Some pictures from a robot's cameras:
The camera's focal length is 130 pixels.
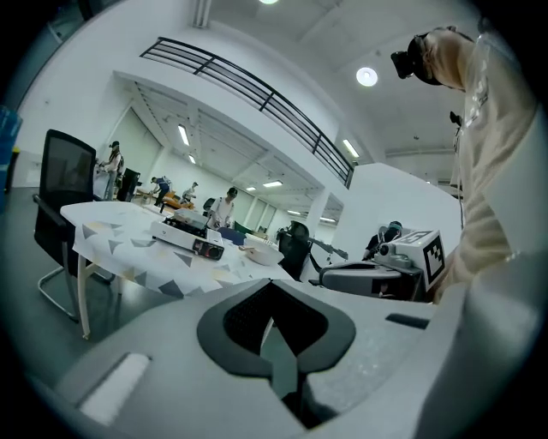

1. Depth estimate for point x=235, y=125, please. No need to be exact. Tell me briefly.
Point x=235, y=125 appears at a camera distance of 6 feet.
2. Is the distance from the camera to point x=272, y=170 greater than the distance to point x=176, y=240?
Yes
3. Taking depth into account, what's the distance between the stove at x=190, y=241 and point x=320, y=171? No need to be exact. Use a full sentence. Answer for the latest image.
The real-world distance between the stove at x=190, y=241 and point x=320, y=171 is approximately 10 feet.
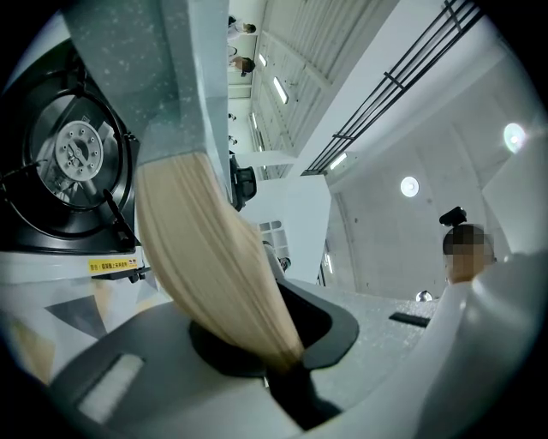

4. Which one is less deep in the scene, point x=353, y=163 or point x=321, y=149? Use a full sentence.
Checking point x=353, y=163 against point x=321, y=149, the one with less depth is point x=321, y=149.
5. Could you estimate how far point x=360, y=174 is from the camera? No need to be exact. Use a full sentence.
From the viewpoint of this photo, point x=360, y=174 is 13 feet away.
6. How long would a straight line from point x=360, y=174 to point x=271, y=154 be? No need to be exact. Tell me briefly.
Between point x=360, y=174 and point x=271, y=154, the distance is 12 feet.
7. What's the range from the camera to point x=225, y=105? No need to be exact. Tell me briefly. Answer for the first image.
From the lens, point x=225, y=105 is about 6 feet away.
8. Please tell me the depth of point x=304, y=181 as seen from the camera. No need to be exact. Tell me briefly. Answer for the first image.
The range from the camera to point x=304, y=181 is 12 feet.
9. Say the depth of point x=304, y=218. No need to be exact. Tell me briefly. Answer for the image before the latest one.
The image puts point x=304, y=218 at a depth of 20 feet.
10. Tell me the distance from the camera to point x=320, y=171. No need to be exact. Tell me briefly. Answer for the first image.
Point x=320, y=171 lies at roughly 9 feet from the camera.
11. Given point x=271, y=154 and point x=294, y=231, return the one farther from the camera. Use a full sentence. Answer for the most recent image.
Of point x=271, y=154 and point x=294, y=231, the more remote from the camera is point x=294, y=231.
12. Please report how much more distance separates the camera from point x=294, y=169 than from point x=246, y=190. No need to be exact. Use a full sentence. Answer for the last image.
Taking point x=246, y=190 as the reference, point x=294, y=169 is farther away by 7 feet.
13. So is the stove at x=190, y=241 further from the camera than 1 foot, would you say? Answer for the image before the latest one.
Yes
